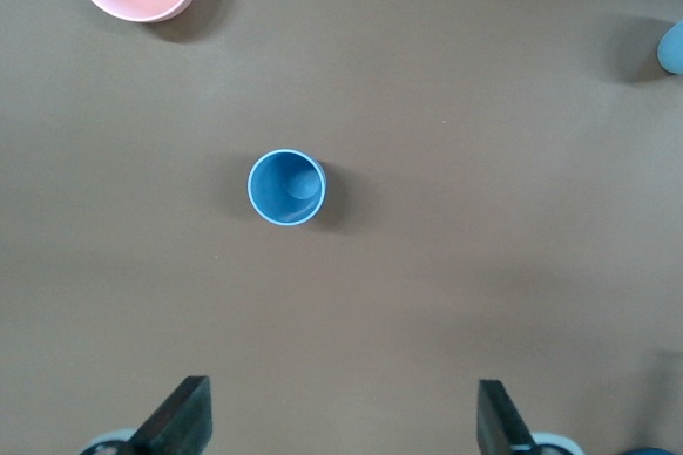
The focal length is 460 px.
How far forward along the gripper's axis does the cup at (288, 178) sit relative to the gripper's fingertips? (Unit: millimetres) 416 mm or so.
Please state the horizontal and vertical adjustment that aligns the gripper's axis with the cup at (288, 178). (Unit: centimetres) Go 9.8 cm to the left and 6.9 cm up.
